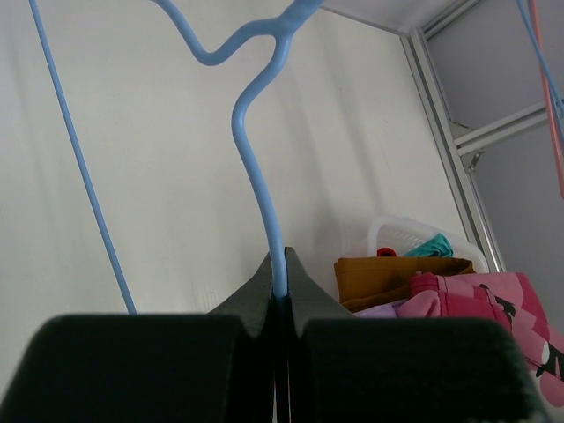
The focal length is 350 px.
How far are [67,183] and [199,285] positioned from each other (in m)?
0.167

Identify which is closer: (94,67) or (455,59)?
(94,67)

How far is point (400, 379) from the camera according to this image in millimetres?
30

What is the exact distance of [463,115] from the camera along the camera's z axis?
2.671 feet

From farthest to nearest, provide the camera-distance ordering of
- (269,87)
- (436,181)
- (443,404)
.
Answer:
(436,181) > (269,87) > (443,404)

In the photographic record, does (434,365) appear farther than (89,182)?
No

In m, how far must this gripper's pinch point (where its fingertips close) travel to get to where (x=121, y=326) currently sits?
0.117

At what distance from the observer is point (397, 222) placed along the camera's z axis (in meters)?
0.441

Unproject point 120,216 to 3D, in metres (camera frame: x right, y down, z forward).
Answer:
(-0.169, 0.002, 0.352)

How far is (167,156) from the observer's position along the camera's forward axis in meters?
0.398

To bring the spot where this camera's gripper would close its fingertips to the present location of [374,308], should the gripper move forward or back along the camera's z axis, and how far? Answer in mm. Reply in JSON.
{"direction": "forward", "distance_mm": 149}

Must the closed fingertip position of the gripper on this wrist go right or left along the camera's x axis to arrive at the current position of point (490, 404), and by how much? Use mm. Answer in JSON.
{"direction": "right", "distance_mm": 19}

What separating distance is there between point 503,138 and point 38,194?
752mm

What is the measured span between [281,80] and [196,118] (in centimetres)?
17.3

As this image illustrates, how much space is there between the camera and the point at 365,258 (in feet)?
1.170

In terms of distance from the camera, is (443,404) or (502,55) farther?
(502,55)

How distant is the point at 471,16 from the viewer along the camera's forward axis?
0.778m

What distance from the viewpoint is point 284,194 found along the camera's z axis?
482 mm

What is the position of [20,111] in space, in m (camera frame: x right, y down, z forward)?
(-0.253, -0.098, 0.326)

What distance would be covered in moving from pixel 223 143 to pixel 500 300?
1.174ft

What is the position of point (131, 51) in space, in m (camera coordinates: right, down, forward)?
(-0.183, -0.194, 0.407)

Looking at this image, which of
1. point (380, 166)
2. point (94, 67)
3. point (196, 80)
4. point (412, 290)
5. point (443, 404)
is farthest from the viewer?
point (380, 166)

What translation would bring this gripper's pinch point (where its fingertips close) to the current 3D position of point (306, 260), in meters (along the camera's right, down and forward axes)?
(0.031, 0.046, 0.324)

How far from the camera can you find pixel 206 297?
38.2cm

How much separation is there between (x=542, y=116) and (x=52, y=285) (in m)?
0.770

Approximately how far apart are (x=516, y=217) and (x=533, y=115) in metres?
0.233

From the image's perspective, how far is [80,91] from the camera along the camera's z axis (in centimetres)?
36.2
